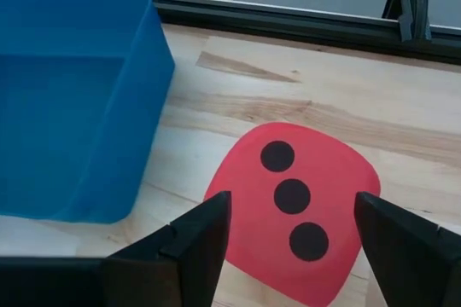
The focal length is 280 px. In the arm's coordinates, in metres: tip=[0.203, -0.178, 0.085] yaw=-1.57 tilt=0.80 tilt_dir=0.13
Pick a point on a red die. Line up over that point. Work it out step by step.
Red die: at (293, 174)
Where the gripper would land: (296, 214)
Gap right in the image ≈ -0.001 m
Gap up in the image ≈ 0.019 m
Image right, in the arm's axes = (cos(yaw), sin(yaw)) = (cos(-1.57), sin(-1.57)) = (0.001, -1.000)
Image up, in the arm's axes = (-sin(yaw), cos(yaw)) = (1.000, 0.001)
Move = gap right × image right + gap up × image up = -0.001 × (0.001, -1.000) + 0.019 × (1.000, 0.001) = (0.019, 0.001) m
New position = tip + move = (0.203, -0.178) + (0.019, 0.001) = (0.222, -0.177) m
Length of the move = √(0.019² + 0.001²) = 0.019 m
Already lined up (within 0.02 m)? 0.019 < 0.02, so yes
